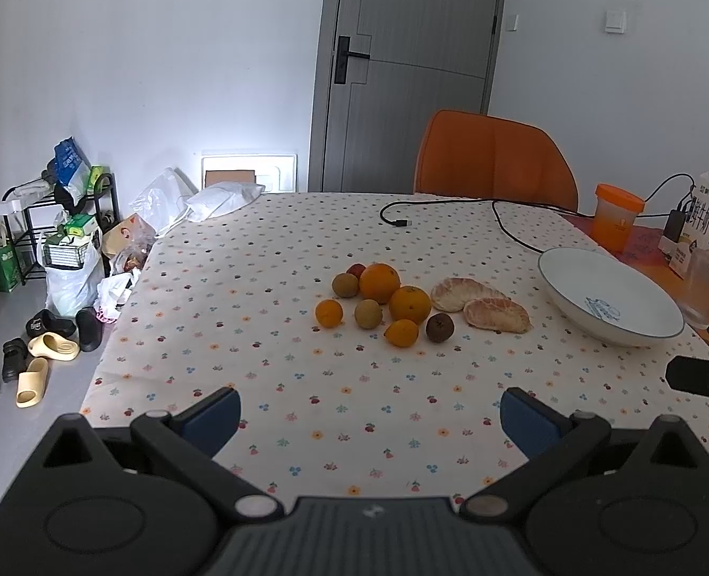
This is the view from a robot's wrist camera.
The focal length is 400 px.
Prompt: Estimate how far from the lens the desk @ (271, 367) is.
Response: 0.312 metres

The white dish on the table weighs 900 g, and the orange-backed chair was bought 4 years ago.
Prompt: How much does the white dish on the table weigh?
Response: 900 g

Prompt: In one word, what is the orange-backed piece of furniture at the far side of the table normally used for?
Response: Sitting

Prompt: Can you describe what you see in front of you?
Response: A table with a patterned white cloth holds a group of small fruits, some peeled citrus pieces, a white dish and a black cable, with an orange chair and a grey door behind it and shoes and bags on the floor to the left.

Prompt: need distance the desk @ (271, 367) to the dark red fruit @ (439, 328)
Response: 0.152 metres

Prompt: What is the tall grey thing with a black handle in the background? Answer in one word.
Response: Door

